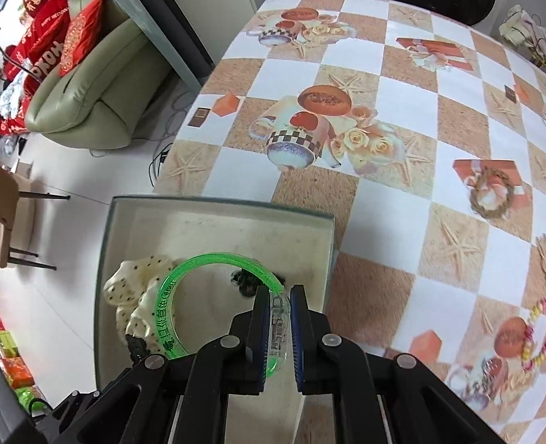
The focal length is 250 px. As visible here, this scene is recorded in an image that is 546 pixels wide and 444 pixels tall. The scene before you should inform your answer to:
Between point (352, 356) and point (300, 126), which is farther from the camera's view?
point (300, 126)

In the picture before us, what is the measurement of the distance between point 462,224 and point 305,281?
14.6 centimetres

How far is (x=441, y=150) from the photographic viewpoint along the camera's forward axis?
18.3 cm

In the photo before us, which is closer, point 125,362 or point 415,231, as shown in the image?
point 415,231

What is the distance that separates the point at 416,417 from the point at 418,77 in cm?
29.2

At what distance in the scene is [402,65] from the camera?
20.8 cm

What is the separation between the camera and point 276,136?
0.222 m

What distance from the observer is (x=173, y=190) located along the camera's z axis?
9.23 inches

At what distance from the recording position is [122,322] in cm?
19.1

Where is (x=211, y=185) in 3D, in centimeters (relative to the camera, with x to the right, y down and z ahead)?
(-5.8, -3.4, 22.5)

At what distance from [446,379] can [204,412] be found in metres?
0.212

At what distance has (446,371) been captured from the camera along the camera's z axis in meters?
0.142

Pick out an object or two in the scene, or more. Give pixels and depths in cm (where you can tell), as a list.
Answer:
- table (384,215): 18.5 cm
- beaded bracelet (540,333)
- green bangle (173,299)

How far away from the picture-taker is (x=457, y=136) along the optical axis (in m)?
0.181

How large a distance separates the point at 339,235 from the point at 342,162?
0.209ft

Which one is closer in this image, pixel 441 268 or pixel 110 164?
pixel 441 268

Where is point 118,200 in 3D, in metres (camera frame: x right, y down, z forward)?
(-0.153, -0.023, 0.209)

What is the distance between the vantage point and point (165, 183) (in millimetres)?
239
